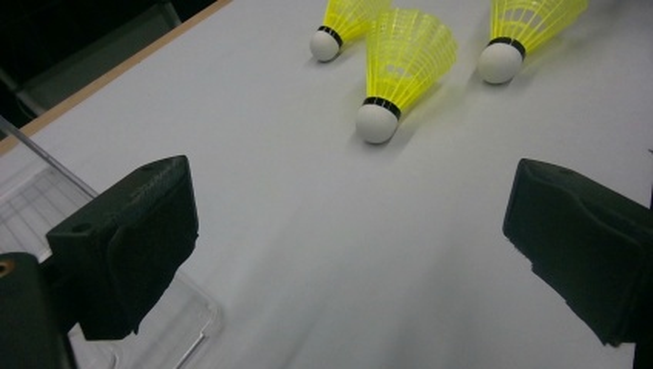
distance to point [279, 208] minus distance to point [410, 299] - 5.5 cm
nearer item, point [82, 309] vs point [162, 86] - point [82, 309]
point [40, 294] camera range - 5.3 cm
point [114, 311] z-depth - 6.2 cm
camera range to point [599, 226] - 6.6 cm
